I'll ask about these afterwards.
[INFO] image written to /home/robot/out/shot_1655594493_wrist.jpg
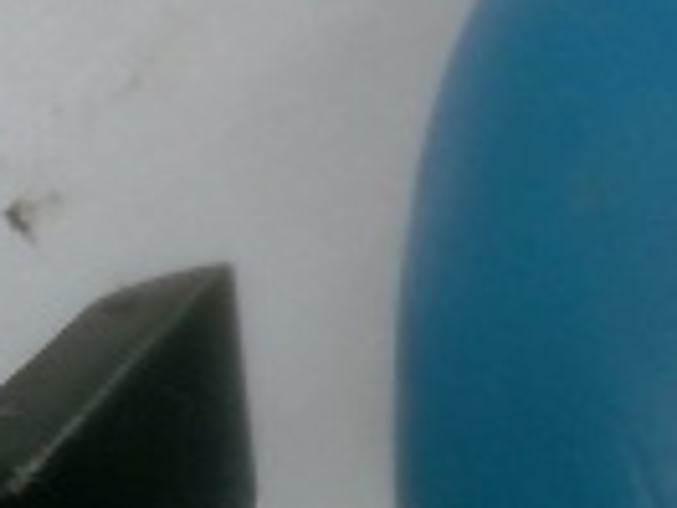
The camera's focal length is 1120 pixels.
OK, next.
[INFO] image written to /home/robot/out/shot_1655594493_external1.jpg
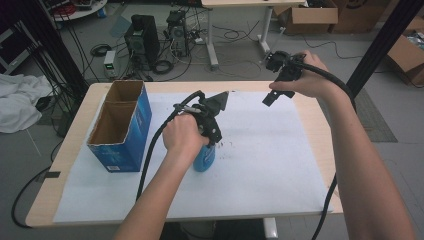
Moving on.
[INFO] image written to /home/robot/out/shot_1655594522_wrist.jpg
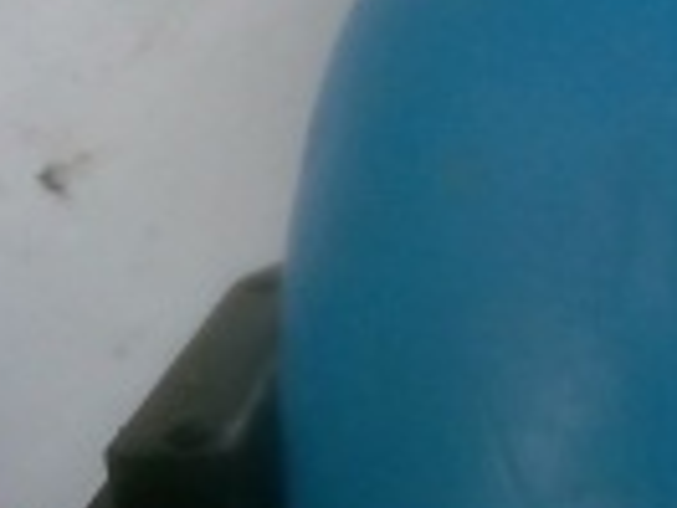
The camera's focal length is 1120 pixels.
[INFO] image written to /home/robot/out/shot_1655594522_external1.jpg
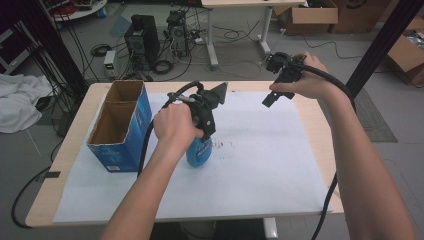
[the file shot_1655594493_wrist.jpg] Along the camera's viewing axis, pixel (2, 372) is 26cm out.
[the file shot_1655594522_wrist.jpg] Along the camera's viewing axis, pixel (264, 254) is 26cm out.
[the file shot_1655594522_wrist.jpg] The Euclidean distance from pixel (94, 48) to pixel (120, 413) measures 9cm.
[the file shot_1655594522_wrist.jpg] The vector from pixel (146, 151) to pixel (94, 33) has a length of 3cm.
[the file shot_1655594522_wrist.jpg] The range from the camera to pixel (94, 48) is 26cm.
